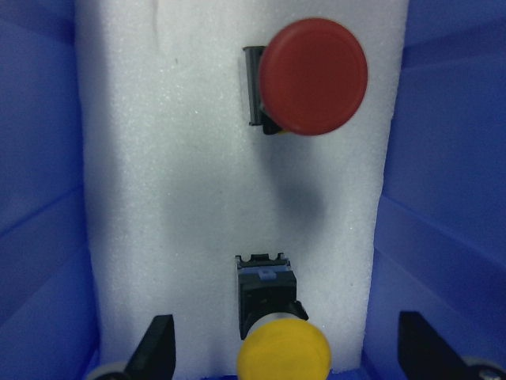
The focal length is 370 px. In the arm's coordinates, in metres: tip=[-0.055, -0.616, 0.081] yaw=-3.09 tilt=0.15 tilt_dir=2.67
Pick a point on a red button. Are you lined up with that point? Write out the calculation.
Red button: pixel (313, 65)
Going straight down, the gripper lands at: (283, 323)
Gap right in the picture ~ 0.007 m
Gap up in the picture ~ 0.104 m
Picture right, in the arm's axes = (cos(yaw), sin(yaw)) = (cos(-3.09), sin(-3.09)) = (-0.999, -0.052)
Picture up, in the arm's axes = (-sin(yaw), cos(yaw)) = (0.052, -0.999)
Move = gap right * picture right + gap up * picture up = 0.007 * (-0.999, -0.052) + 0.104 * (0.052, -0.999) = (-0.002, -0.104) m
Target = tip + move = (-0.055, -0.616) + (-0.002, -0.104) = (-0.057, -0.720) m
Length of the move = sqrt((-0.002)**2 + (-0.104)**2) = 0.104 m
Lined up (within 0.02 m)? 0.104 >= 0.02, so no
